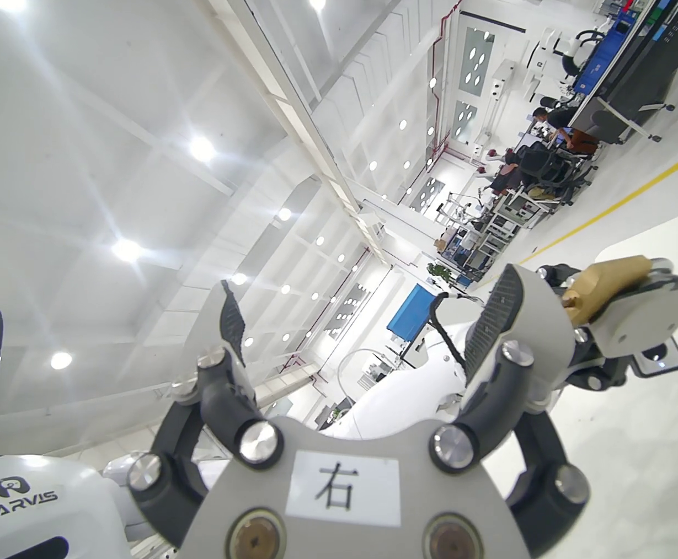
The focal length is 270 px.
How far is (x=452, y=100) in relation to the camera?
18.624 feet

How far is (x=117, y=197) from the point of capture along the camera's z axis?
2.710 meters

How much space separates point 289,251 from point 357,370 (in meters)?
3.341

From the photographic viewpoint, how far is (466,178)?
237.43 inches

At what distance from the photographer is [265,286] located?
16.408 feet

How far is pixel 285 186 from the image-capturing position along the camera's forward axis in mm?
3967

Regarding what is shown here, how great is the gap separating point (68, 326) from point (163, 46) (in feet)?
10.863

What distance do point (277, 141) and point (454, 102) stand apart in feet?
15.295

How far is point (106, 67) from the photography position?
2.008 meters

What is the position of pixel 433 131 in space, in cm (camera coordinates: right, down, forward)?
(232.6, -359.8, 604.8)

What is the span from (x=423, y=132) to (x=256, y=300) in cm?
517.8

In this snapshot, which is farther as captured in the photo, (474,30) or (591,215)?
(474,30)

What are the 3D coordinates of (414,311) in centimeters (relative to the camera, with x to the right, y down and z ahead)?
(64.1, 25.7, 220.9)

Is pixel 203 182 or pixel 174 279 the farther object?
pixel 174 279

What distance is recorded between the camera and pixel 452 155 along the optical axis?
6285 mm

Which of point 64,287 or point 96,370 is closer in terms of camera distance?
point 64,287

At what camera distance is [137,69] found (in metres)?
2.169

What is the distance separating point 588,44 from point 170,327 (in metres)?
6.495

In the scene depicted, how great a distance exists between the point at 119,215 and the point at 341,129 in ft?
10.514

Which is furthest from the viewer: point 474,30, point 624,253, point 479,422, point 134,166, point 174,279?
point 474,30

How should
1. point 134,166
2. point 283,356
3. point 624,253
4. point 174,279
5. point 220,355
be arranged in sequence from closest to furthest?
1. point 220,355
2. point 624,253
3. point 134,166
4. point 174,279
5. point 283,356

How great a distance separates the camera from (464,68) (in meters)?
5.054

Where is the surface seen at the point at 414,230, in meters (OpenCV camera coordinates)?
(1.628, -1.049, 5.477)
